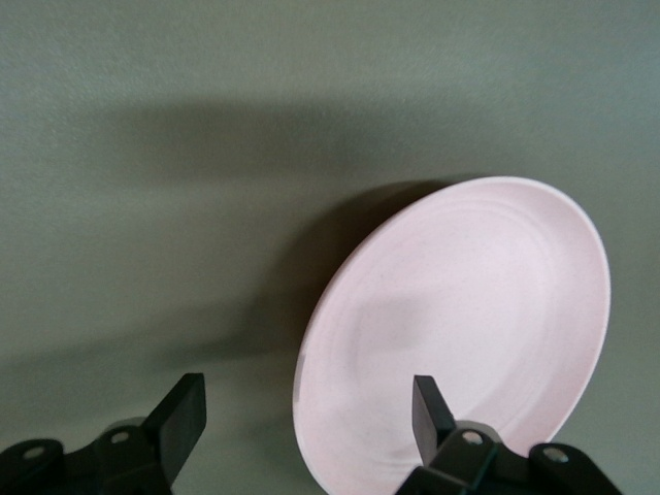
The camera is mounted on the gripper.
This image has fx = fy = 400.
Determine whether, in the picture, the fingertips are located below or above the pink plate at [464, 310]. In the picture, the fingertips are below the pink plate at [464, 310].
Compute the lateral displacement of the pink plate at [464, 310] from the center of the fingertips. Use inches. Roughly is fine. Approximately 3 in right.
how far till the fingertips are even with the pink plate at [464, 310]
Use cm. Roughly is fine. 7 cm or so.
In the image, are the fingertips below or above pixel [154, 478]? The fingertips appear above pixel [154, 478] in the image.
